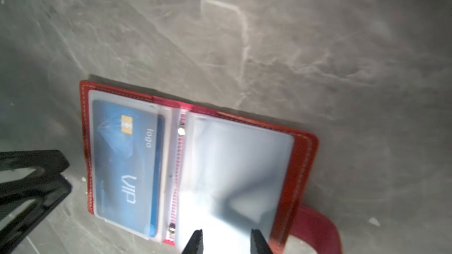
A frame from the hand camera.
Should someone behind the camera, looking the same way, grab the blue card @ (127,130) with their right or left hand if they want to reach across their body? right
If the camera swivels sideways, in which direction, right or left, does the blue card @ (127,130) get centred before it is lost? left
